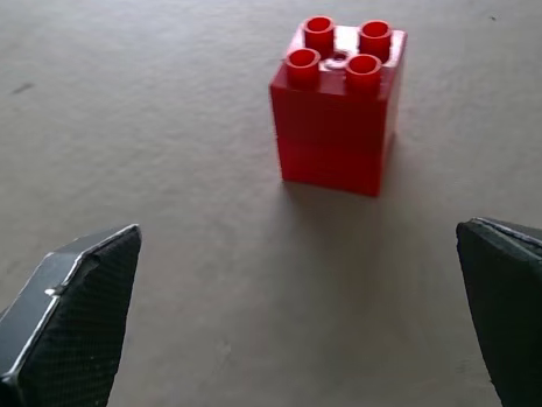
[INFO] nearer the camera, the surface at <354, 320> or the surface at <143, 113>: surface at <354, 320>
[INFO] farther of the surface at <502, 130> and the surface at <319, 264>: surface at <502, 130>
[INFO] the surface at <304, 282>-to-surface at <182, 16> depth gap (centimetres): 8.8
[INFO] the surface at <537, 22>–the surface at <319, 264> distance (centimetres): 14.2
